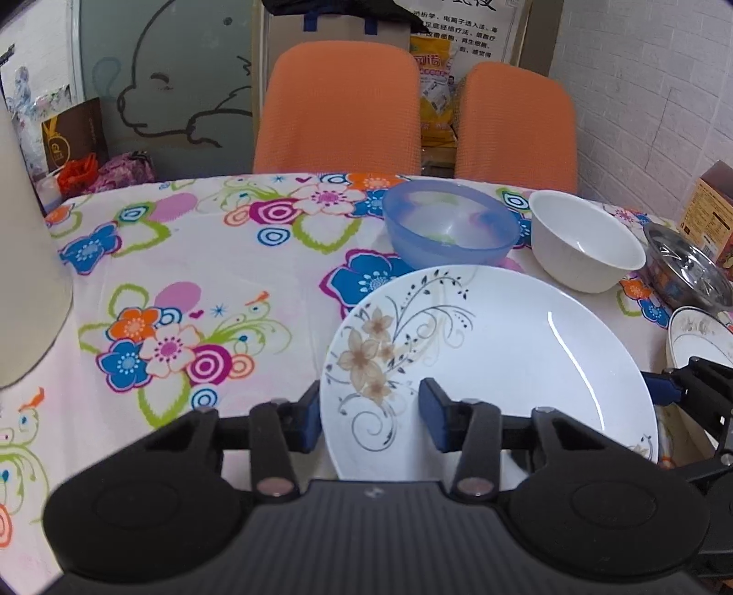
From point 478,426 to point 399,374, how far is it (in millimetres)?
81

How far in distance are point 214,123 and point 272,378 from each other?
1.31 metres

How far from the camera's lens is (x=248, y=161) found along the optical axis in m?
1.22

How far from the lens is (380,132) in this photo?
2.205 ft

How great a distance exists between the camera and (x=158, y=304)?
0.646ft

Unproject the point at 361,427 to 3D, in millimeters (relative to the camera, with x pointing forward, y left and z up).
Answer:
(142, 8, -53)

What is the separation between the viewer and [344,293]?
0.726 ft

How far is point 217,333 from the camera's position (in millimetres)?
187

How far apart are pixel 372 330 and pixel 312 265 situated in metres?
0.09

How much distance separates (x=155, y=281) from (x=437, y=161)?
94.3 cm

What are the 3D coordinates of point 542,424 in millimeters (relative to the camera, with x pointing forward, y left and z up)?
(84, -46, -34)

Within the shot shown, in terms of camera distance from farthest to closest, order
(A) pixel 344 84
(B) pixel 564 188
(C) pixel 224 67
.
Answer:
1. (C) pixel 224 67
2. (B) pixel 564 188
3. (A) pixel 344 84

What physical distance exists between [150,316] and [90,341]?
0.05m

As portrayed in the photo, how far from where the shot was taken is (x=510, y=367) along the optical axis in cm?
17.7

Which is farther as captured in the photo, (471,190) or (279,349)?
(471,190)

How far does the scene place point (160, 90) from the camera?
0.92m

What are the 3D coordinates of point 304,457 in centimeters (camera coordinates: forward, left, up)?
(13.8, 3.3, -6.8)

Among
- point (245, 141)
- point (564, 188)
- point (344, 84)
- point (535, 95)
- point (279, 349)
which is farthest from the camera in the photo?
point (245, 141)

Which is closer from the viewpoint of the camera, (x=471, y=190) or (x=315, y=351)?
(x=315, y=351)

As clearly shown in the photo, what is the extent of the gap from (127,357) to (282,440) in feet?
0.51

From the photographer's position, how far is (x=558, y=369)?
0.570ft

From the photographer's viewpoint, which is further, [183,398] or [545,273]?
[545,273]

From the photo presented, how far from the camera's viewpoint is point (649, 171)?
0.63 m
